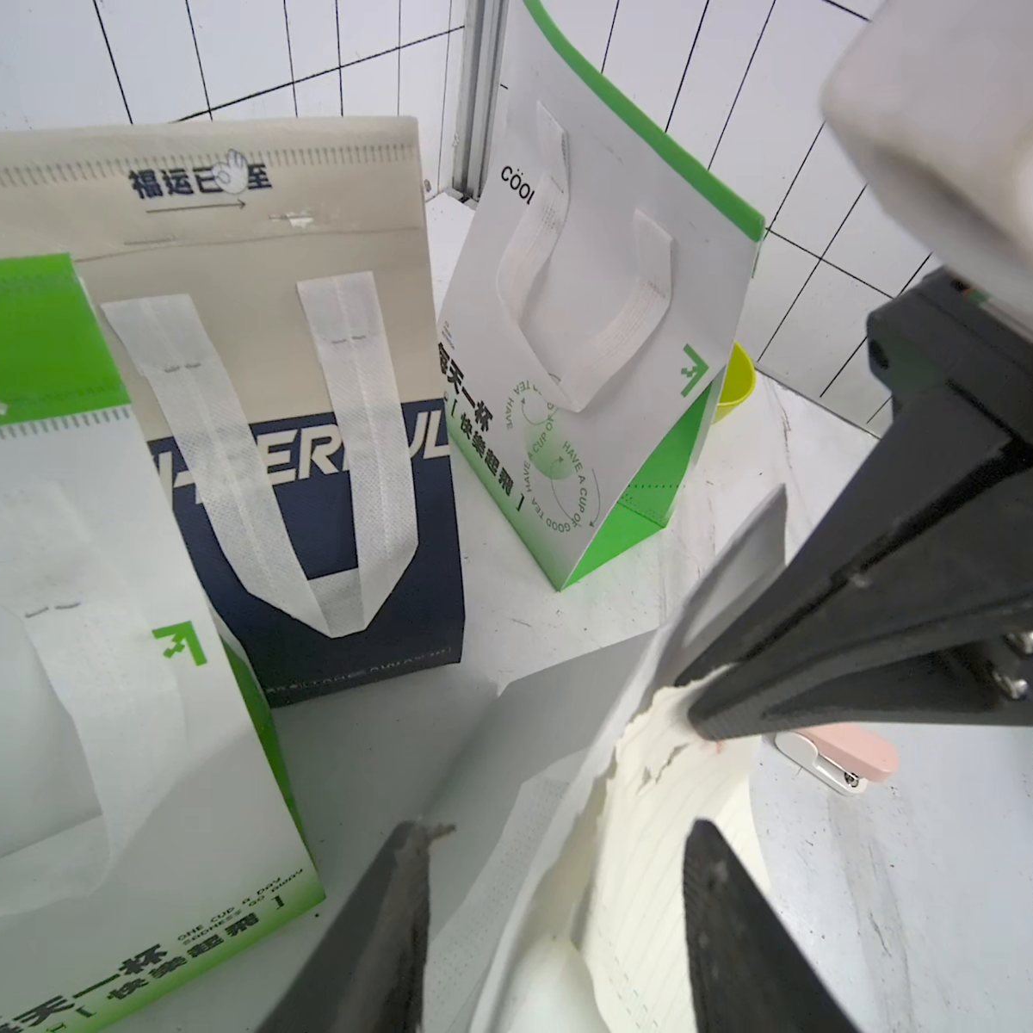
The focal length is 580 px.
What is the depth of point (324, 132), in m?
0.169
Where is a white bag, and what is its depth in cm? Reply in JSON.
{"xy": [610, 245], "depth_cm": 30.4}
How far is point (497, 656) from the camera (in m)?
0.374
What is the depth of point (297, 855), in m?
0.240
